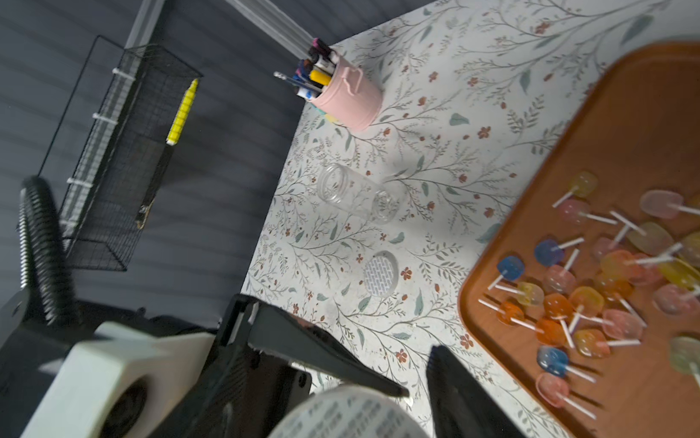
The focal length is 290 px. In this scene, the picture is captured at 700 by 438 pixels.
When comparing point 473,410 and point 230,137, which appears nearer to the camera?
point 473,410

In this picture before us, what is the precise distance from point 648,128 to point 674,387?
191 millimetres

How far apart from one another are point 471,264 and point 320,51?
377 millimetres

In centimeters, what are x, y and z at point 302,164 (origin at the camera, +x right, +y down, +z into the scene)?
(-11.8, -12.6, 68.8)

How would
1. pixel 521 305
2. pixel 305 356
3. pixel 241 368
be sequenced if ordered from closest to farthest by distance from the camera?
pixel 241 368
pixel 305 356
pixel 521 305

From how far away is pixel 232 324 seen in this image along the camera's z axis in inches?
6.60

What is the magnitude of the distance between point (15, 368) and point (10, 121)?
2.108 feet

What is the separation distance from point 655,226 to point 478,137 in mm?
187

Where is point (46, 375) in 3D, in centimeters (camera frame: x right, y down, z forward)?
(-9.1, 4.4, 8.6)

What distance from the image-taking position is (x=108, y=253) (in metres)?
0.58

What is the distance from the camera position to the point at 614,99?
0.28 metres

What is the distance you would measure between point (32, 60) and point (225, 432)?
28.02 inches

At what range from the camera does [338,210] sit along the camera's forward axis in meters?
0.55

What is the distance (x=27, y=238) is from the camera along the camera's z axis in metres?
0.12

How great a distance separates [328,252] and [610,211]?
15.38 inches

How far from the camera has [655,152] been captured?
251mm

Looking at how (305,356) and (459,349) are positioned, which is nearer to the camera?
(305,356)

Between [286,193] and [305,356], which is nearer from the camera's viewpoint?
[305,356]

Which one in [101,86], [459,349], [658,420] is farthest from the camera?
[101,86]

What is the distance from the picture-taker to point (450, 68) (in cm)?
43.3

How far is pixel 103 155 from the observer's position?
541 mm

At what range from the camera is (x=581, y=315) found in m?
0.26

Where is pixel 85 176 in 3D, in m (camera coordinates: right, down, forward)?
(-0.512, -0.077, 0.530)
